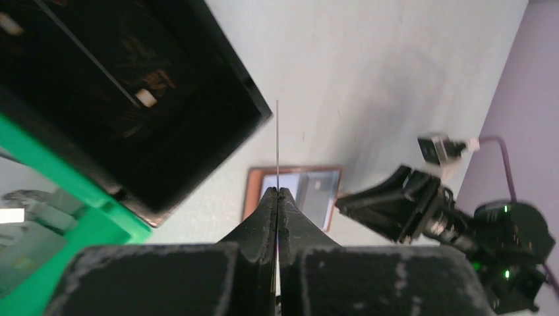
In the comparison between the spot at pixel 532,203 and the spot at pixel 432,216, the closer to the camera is the spot at pixel 432,216.
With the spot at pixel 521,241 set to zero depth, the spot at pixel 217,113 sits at -86 millimetres.
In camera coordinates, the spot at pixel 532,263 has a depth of 320 millimetres.
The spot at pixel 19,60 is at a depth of 168 millimetres.
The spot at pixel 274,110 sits 321 millimetres from the camera.
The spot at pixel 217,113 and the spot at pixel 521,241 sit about 352 millimetres from each other.
